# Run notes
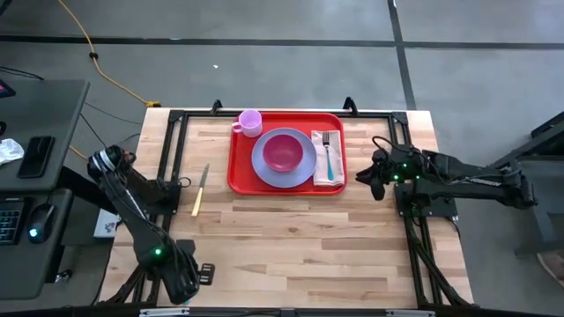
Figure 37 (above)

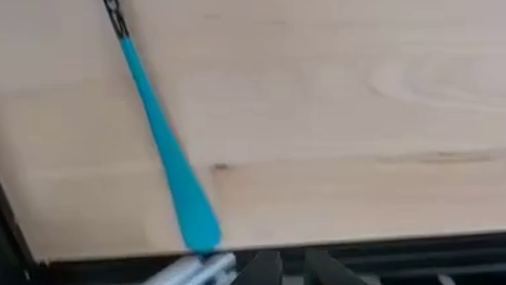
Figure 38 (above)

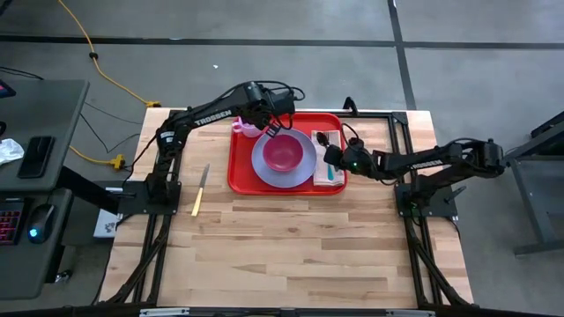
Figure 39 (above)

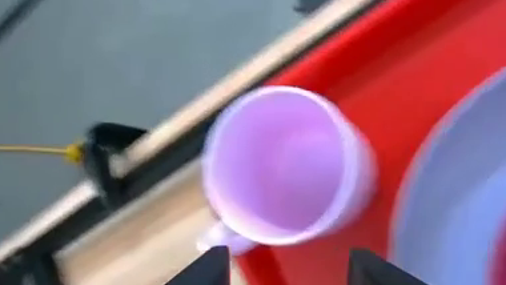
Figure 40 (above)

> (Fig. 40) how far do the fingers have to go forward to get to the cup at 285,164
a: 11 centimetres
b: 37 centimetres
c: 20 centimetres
c
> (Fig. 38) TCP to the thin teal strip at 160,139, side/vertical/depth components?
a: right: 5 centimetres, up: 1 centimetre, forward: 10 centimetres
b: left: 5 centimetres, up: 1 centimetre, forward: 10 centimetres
b
